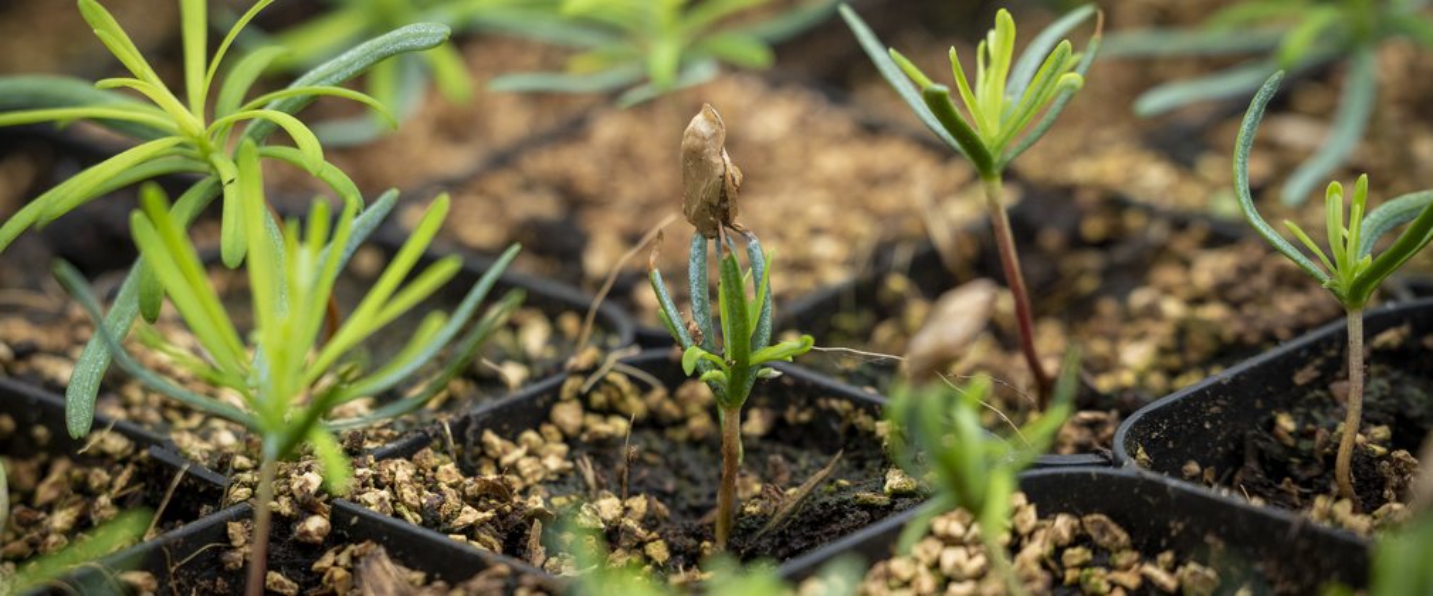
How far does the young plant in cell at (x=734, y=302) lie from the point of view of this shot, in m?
Roughly 0.18 m.

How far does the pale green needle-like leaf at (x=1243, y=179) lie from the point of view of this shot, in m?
Roughly 0.19 m.

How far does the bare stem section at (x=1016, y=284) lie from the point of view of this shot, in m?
Roughly 0.22 m.

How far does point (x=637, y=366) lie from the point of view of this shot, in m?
Roughly 0.23 m.

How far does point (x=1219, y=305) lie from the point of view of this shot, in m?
Roughly 0.25 m.

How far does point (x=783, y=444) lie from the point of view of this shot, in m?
Roughly 0.22 m.

